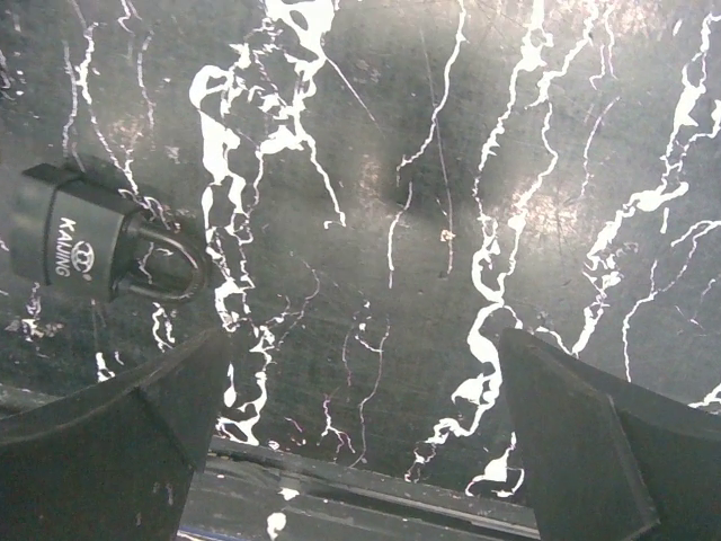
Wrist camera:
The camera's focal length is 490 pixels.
[request] Which thirds line would the black padlock @ 82,225 have to cross the centre of the frame to reach: left or right?
[reply] Right.
[request] If this photo were printed on thin paper and viewed from the front, which side would the black padlock @ 82,225 be on, left or right?
[reply] Left.
